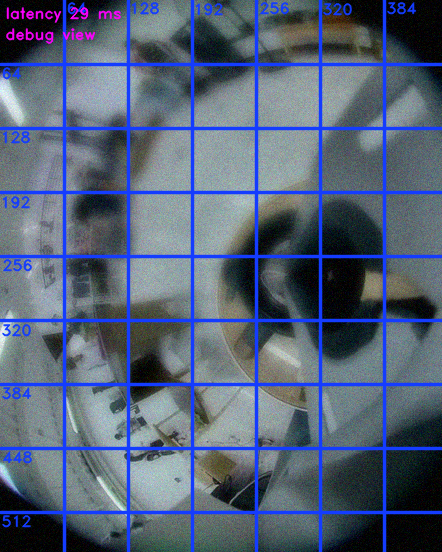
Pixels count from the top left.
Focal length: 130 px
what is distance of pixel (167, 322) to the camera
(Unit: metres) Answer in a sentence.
Measured from the camera, pixel (167, 322) is 0.96 m away.
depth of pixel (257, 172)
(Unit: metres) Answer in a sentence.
Along the camera's viewing axis, pixel (257, 172) is 0.72 m out.
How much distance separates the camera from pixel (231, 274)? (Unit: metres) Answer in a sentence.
The image puts pixel (231, 274) at a depth of 0.29 m.
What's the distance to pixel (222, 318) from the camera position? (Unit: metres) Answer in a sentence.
Looking through the camera, pixel (222, 318) is about 0.38 m away.
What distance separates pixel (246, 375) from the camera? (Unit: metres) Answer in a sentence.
From where the picture was taken, pixel (246, 375) is about 0.34 m away.
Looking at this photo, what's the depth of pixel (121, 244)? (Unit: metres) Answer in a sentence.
As far as I can tell, pixel (121, 244) is 2.25 m from the camera.
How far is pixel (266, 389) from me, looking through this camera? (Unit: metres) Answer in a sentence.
In camera coordinates, pixel (266, 389) has a depth of 0.31 m.
